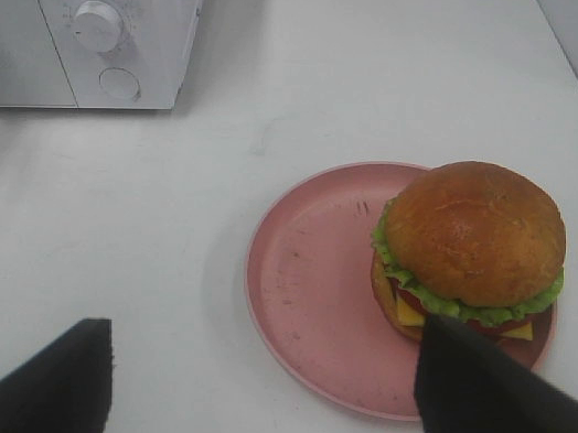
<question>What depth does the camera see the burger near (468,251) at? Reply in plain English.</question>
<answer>Maybe 0.315 meters.</answer>
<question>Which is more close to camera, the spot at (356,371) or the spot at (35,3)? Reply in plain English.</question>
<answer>The nearer one is the spot at (356,371).</answer>
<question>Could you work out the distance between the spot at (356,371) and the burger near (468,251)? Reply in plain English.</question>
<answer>I get 0.111 meters.</answer>
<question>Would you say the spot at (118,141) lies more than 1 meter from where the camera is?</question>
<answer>Nope.</answer>
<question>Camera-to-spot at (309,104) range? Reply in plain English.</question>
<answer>Maybe 0.539 meters.</answer>
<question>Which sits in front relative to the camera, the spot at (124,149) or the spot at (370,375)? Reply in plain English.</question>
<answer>The spot at (370,375) is closest.</answer>
